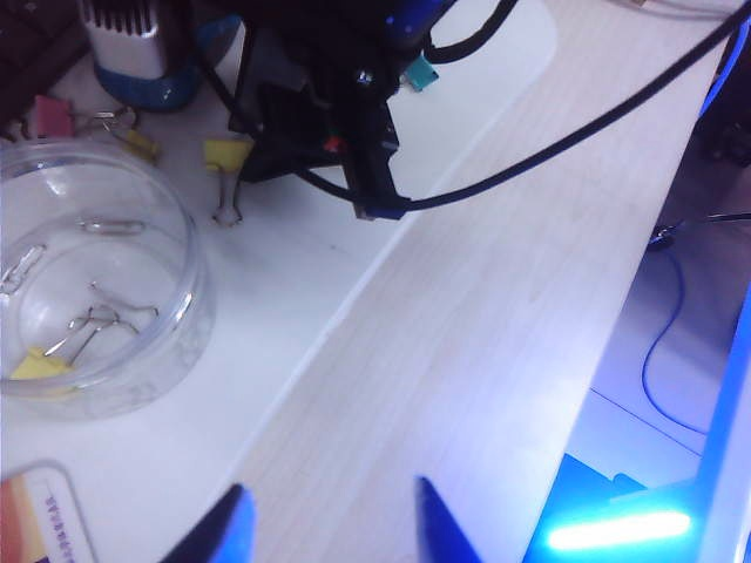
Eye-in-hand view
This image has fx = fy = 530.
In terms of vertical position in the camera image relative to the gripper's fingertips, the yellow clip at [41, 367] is further up.
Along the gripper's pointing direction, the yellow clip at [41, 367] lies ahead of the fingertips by 11.5 cm.
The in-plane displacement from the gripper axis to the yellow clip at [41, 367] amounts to 13.8 cm to the left and 6.2 cm down.
